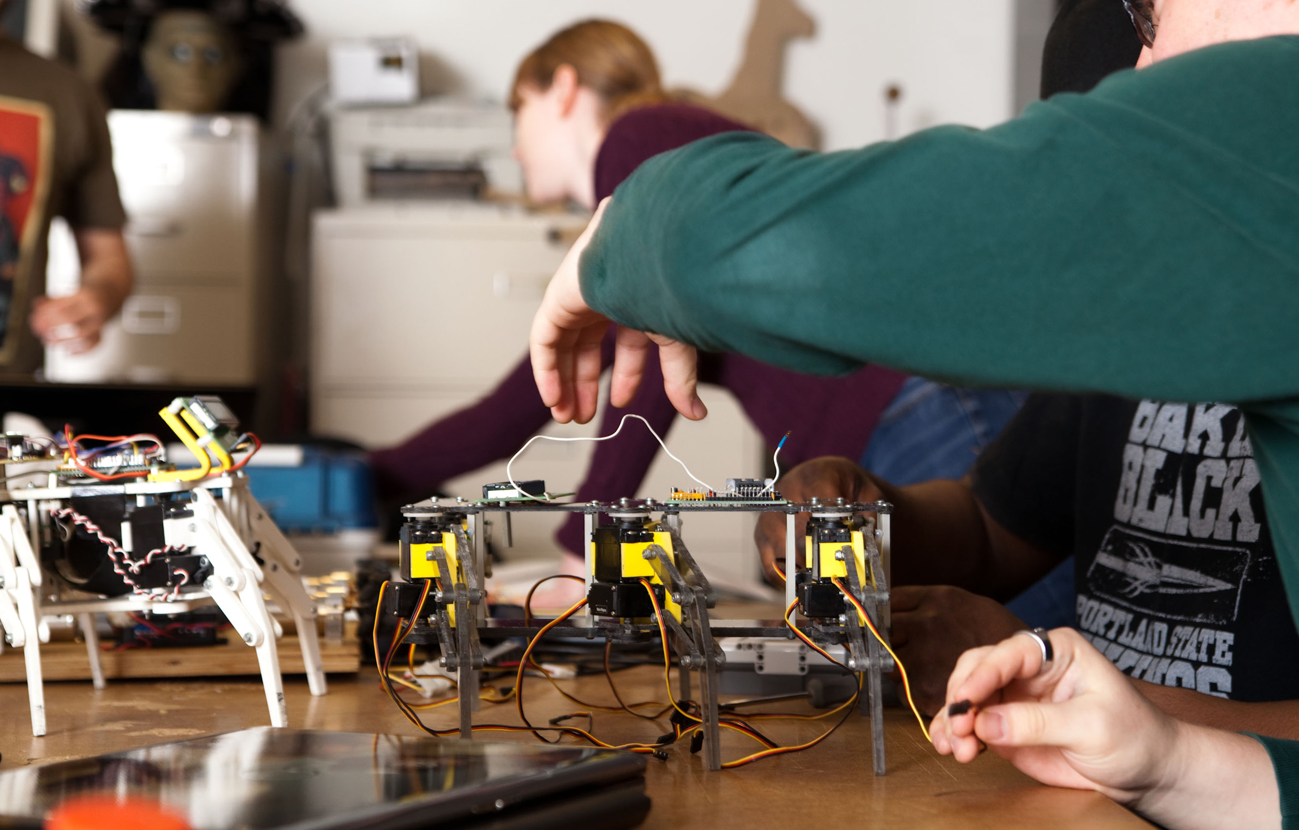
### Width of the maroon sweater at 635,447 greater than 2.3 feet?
no

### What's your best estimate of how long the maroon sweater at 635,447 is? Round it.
2 feet

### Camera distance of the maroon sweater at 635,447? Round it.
6 feet

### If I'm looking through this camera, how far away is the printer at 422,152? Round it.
11 feet

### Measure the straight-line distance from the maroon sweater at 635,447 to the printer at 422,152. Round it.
5 feet

